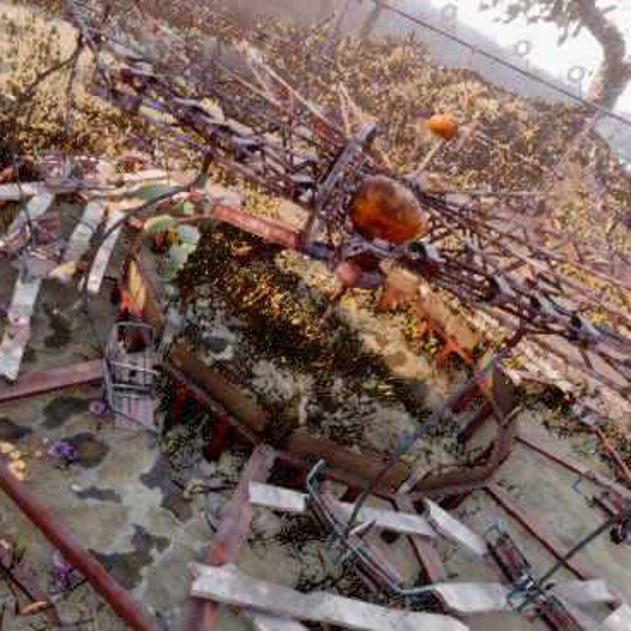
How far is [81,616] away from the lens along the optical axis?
4.61 metres

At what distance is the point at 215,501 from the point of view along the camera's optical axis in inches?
255

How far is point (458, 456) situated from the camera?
985 centimetres

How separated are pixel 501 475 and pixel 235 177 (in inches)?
397

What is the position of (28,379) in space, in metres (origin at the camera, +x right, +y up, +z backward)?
(-3.07, -0.69, -5.43)

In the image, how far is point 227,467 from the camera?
6.90m

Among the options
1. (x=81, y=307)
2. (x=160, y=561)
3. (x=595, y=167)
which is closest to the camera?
(x=160, y=561)

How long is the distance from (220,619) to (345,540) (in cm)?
186

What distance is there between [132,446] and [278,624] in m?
2.78

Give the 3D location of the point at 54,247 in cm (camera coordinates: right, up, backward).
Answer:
(-330, 85, -647)

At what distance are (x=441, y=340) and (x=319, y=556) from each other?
279 inches

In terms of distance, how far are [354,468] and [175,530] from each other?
219 centimetres

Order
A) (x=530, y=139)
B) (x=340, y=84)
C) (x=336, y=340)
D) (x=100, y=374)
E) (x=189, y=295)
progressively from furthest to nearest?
(x=530, y=139) > (x=340, y=84) > (x=336, y=340) > (x=189, y=295) > (x=100, y=374)

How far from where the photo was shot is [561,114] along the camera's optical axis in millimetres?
38453

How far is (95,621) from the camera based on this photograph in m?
4.80

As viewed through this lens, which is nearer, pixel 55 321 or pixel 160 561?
pixel 160 561

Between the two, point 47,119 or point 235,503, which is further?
point 47,119

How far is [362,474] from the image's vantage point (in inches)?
265

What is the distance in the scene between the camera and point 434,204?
8.22 meters

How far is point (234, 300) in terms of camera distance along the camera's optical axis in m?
10.00

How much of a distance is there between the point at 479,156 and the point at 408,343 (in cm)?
2452

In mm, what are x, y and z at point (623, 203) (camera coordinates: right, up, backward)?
(17067, 6383, -34655)

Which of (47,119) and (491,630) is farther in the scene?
(47,119)
